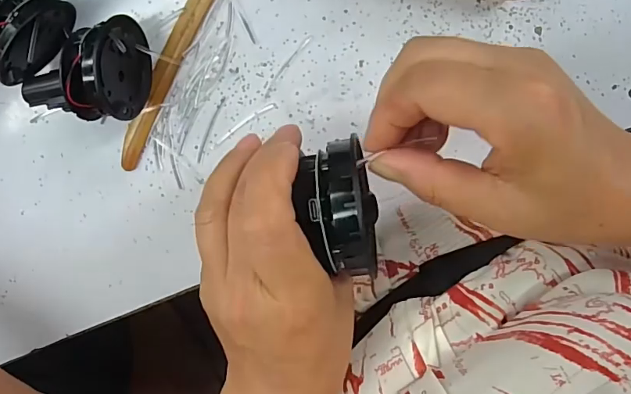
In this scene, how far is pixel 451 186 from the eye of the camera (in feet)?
0.60

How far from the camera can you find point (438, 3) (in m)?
0.30

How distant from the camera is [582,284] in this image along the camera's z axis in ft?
0.79

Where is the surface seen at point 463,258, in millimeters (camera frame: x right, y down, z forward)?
(92, 37, 288)

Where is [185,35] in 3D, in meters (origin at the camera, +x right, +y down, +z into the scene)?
(-0.085, -0.110, 0.301)

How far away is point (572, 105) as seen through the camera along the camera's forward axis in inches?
5.99

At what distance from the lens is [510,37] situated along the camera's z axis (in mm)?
305

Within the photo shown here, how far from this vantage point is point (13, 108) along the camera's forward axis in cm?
31.4

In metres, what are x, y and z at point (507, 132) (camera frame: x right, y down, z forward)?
(0.064, -0.024, 0.154)

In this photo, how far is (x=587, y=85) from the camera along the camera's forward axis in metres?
0.32

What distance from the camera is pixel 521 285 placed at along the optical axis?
251 mm

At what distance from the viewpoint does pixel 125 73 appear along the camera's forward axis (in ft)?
0.92
